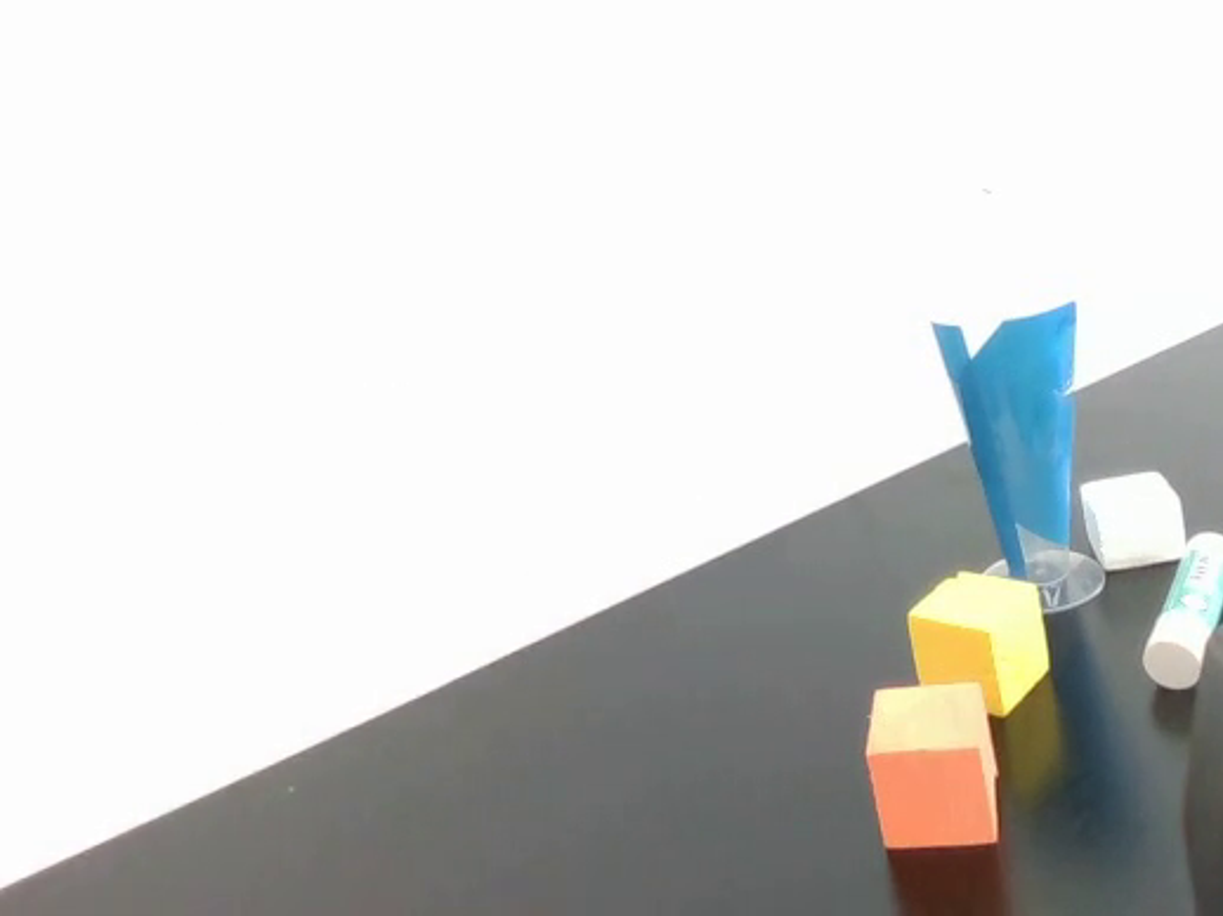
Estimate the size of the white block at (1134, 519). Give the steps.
Real size ≈ 4.1 cm
Edge pixels: (1086, 528), (1181, 512)
Size in pixels = √((1181 − 1086)² + (528 − 512)²) = 96 px
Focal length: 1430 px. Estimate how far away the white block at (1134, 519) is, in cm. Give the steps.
Distance from the camera = focal length × real size ÷ size in pixels = 1430 × 4.1 ÷ 96 = 61.1 cm
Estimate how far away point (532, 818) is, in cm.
52.0
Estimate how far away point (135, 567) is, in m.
0.56
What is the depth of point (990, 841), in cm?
45.1
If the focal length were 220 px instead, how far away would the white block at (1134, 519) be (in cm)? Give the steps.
Distance from the camera = focal length × real size ÷ size in pixels = 220 × 4.1 ÷ 96 = 9.4 cm
